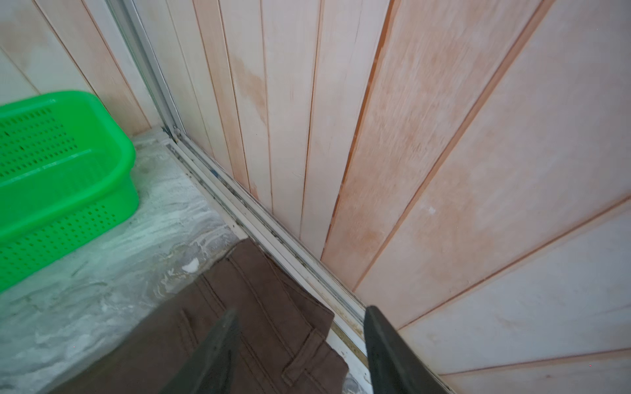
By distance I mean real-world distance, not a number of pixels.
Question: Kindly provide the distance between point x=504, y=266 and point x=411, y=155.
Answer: approximately 9.7 cm

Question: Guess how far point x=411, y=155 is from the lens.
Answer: approximately 16.5 cm

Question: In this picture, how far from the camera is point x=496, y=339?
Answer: approximately 19.1 cm

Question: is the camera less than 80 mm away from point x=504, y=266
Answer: nope

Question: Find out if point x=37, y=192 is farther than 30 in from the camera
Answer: nope

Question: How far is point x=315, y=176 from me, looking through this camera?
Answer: approximately 26.5 cm

